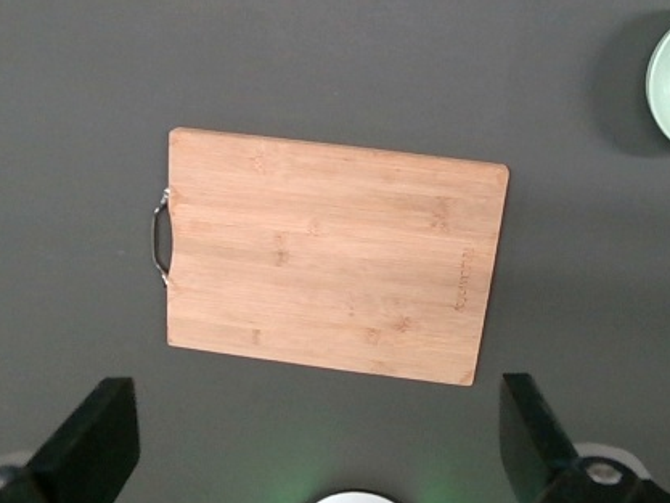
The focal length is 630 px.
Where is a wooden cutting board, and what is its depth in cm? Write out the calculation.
Location: (325, 254)
Edge pixels: (172, 237), (491, 276)
Size in pixels = √((491 − 172)² + (276 − 237)²) = 321 px
Physical size ≈ 32.5 cm
Distance = focal length × physical size ÷ size in pixels = 630 × 32.5 ÷ 321 = 63.8 cm
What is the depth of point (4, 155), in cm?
64.1
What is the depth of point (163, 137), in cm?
62.3
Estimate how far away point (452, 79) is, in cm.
58.6
